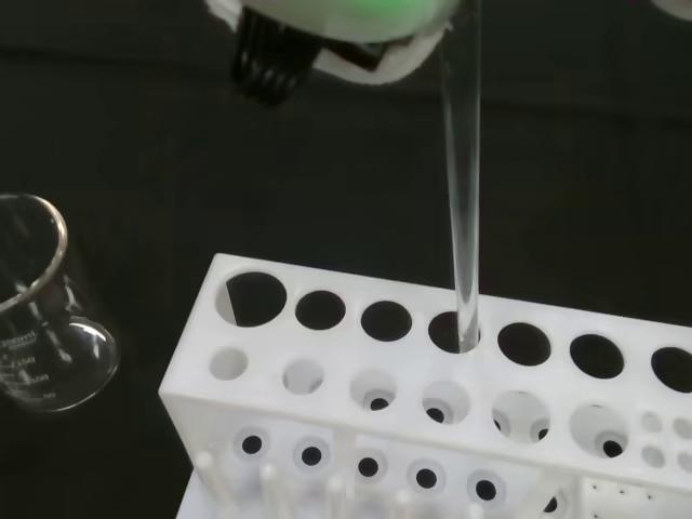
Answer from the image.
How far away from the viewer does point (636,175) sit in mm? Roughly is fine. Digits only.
450
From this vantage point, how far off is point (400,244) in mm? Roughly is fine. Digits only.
414
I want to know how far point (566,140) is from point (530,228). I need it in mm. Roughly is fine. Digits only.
91
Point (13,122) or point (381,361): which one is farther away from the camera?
point (13,122)
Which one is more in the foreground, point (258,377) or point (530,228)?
point (258,377)
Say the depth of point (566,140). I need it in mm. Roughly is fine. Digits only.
472
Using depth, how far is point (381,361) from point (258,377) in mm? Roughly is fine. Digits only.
49
